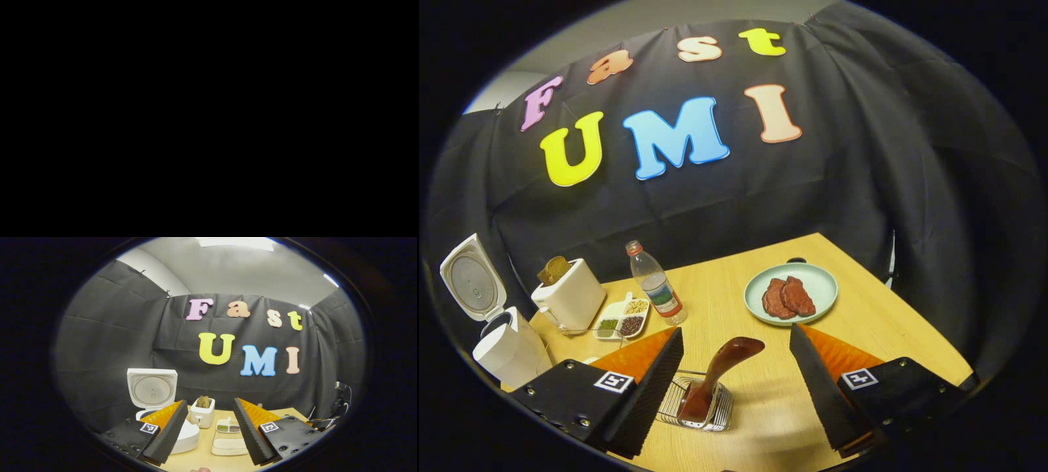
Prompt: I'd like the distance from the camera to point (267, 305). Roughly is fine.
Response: roughly 892 mm

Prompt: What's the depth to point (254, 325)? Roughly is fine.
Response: roughly 907 mm

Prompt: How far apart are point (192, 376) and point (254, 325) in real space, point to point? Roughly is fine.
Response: roughly 823 mm

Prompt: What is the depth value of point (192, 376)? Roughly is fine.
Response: roughly 968 mm

